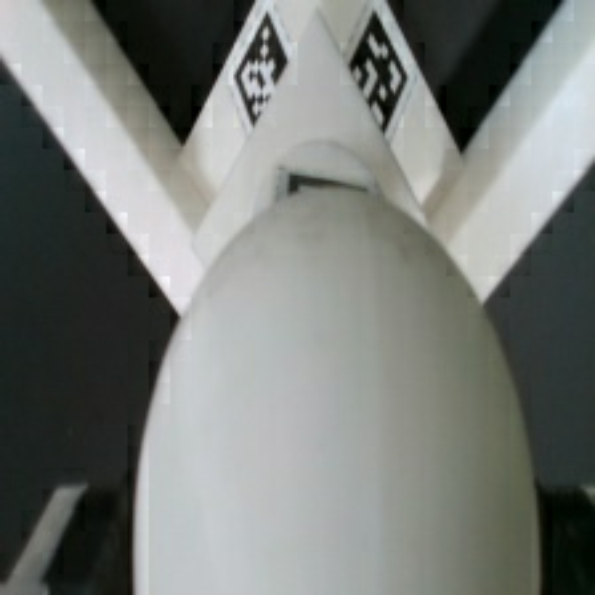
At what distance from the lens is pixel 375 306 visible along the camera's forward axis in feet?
0.17

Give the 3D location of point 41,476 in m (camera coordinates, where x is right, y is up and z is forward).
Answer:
(-0.151, -0.060, 0.243)

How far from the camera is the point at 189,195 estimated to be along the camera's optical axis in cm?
18.1

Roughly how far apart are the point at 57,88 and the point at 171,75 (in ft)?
0.15

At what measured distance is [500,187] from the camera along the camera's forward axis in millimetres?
157

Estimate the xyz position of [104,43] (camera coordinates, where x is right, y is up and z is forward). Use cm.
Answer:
(-8.2, 5.8, 17.5)

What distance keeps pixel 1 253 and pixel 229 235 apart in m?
0.15

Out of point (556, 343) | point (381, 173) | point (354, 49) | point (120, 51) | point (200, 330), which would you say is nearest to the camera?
point (200, 330)

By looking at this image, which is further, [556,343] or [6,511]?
[6,511]

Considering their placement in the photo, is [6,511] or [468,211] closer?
[468,211]

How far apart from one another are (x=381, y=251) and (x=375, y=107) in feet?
0.37

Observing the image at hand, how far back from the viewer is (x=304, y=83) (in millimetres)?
120

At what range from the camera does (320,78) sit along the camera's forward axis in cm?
11.9

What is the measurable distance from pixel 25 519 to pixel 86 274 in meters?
0.11

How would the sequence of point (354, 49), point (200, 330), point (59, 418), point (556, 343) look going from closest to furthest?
point (200, 330)
point (354, 49)
point (556, 343)
point (59, 418)

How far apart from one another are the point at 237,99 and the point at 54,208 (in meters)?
0.10

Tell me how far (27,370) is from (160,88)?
0.12 m

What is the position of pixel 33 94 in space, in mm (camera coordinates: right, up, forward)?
(-102, 42, 159)

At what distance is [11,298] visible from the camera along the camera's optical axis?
0.707 ft

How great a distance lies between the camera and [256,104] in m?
0.17

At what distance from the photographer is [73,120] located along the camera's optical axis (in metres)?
0.16

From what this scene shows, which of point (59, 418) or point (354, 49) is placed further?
point (59, 418)

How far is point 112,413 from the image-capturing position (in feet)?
0.75
